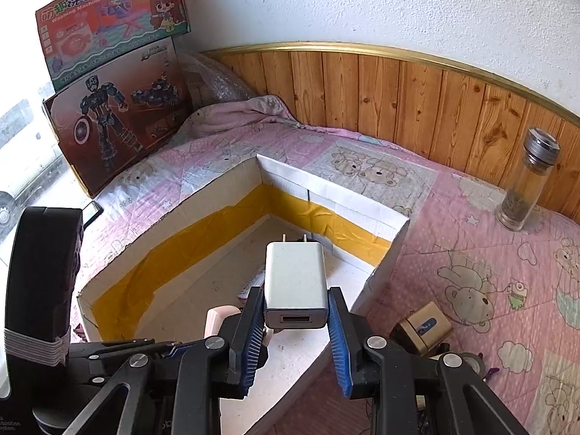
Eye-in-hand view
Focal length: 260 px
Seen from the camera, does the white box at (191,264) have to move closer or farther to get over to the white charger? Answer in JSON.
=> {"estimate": "closer"}
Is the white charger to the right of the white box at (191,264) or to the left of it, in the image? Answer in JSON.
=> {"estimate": "right"}
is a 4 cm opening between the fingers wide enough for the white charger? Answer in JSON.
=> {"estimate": true}
